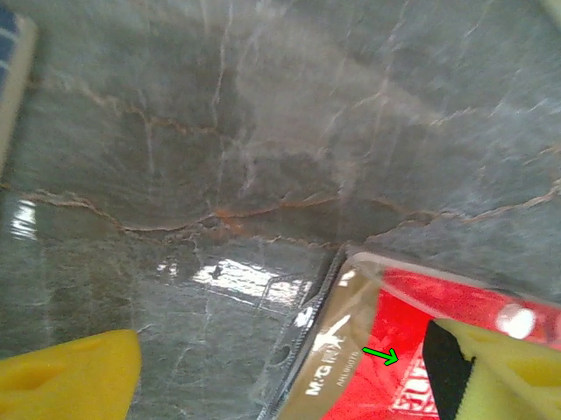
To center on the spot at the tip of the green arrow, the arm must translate right.
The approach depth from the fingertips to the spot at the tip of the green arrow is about 2.1cm.
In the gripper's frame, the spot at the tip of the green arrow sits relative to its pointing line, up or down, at 3.2cm down.
